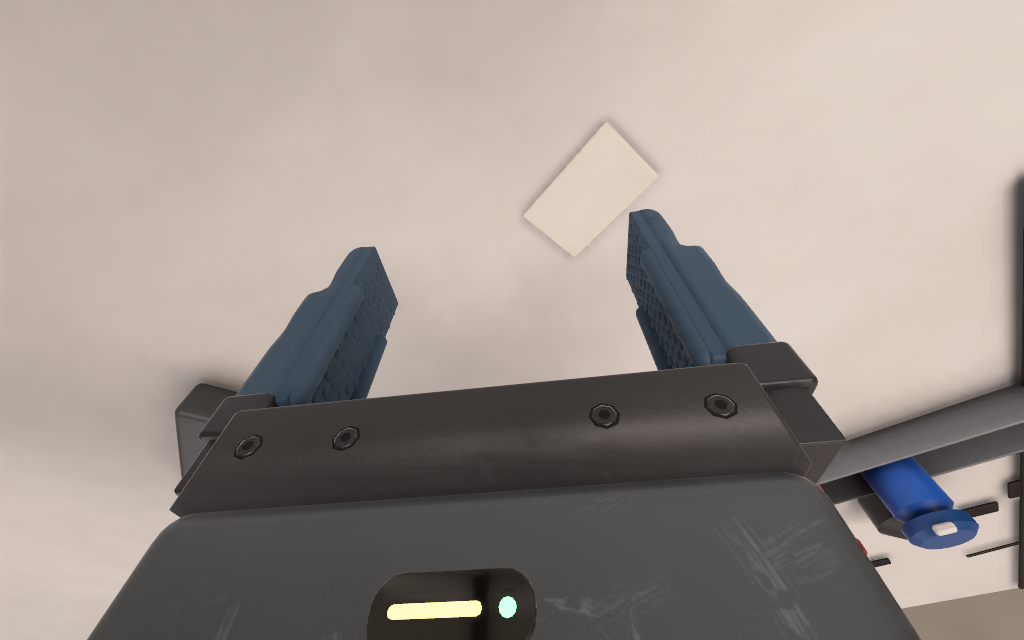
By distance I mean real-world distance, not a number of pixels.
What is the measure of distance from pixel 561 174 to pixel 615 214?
1.44 inches

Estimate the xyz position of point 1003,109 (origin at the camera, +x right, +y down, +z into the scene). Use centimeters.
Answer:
(22.5, -9.6, 17.6)

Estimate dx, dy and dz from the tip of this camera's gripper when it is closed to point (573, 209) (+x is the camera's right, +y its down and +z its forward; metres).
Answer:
(0.035, -0.035, 0.050)

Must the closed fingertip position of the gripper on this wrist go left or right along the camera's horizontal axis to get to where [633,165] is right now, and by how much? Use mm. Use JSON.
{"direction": "right", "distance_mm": 62}

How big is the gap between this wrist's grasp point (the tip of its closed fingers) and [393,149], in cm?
8.7

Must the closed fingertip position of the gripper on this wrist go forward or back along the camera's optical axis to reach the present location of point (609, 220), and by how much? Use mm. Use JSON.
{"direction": "forward", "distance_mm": 54}

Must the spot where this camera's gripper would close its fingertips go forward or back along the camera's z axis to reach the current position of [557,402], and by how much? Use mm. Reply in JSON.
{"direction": "back", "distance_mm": 87}

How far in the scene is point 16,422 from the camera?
1.032ft

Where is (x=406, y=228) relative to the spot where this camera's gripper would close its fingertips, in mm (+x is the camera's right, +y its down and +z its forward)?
(-55, -27, 59)

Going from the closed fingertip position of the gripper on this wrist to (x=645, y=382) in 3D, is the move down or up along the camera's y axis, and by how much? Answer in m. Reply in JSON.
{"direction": "down", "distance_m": 0.034}

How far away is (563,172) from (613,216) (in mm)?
36

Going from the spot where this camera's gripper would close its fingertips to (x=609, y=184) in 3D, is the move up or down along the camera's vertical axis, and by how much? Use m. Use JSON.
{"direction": "up", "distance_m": 0.045}

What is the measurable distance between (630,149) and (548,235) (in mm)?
57

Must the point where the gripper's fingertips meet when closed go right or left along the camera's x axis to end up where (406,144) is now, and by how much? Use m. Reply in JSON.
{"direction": "left", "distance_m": 0.047}

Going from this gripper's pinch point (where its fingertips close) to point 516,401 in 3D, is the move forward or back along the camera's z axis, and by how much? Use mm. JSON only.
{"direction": "back", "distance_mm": 86}

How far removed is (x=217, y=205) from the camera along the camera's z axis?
203mm

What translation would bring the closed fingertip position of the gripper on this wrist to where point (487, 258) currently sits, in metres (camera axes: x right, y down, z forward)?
(-0.011, -0.012, 0.071)

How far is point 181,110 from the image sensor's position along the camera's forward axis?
0.175m

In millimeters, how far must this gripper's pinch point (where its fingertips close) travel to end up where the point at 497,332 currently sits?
110

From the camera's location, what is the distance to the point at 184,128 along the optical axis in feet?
0.589
